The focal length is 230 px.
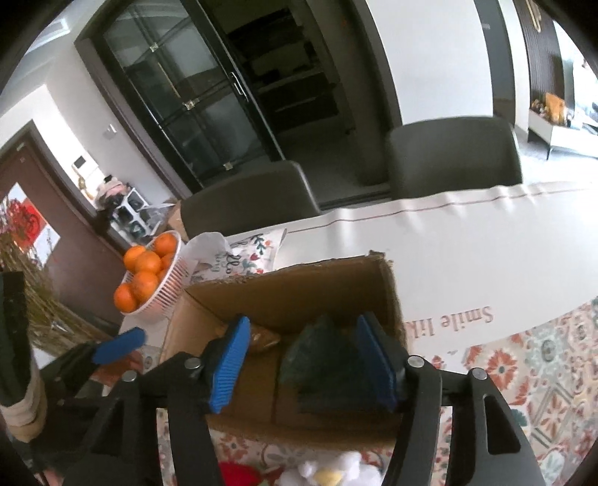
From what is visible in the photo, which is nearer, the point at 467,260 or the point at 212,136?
the point at 467,260

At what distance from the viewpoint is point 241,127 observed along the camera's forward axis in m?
1.196

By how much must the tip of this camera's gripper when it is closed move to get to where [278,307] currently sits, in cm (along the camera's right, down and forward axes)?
(-2.8, 2.0, 12.5)

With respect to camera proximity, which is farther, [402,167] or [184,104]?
[184,104]

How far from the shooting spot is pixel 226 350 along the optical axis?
9.0 cm

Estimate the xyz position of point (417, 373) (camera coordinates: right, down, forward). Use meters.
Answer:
(0.042, 0.042, 0.069)

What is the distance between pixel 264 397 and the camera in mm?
270

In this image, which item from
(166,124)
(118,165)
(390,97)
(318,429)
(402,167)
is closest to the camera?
(318,429)

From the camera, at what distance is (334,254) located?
15.70 inches

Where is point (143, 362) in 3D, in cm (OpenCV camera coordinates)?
(-37.4, 24.6, 40.5)

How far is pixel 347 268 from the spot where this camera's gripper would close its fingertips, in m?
0.078

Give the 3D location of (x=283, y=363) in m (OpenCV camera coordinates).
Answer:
(-0.019, 0.105, 0.211)

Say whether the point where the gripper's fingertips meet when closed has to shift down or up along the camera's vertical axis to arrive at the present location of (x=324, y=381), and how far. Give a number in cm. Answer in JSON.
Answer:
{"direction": "down", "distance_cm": 8.8}

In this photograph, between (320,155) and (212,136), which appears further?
(320,155)

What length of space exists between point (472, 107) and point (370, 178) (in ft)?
2.957

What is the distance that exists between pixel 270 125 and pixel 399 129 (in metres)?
1.047

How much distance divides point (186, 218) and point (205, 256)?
22.9 cm

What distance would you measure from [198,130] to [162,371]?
1.545m

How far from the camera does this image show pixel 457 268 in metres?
0.292

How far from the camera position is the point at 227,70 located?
34.75 inches

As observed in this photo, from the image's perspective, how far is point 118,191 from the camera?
1.287 metres

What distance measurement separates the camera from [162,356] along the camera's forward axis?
7.81 inches

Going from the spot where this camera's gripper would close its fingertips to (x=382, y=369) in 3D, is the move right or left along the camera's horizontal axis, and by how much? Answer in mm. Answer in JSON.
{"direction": "right", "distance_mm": 30}

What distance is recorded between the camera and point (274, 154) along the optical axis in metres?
1.327

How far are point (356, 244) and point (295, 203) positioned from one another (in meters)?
0.166

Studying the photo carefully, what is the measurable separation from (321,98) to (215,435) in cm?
312.7

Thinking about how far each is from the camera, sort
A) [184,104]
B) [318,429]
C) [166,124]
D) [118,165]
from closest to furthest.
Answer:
1. [318,429]
2. [184,104]
3. [166,124]
4. [118,165]
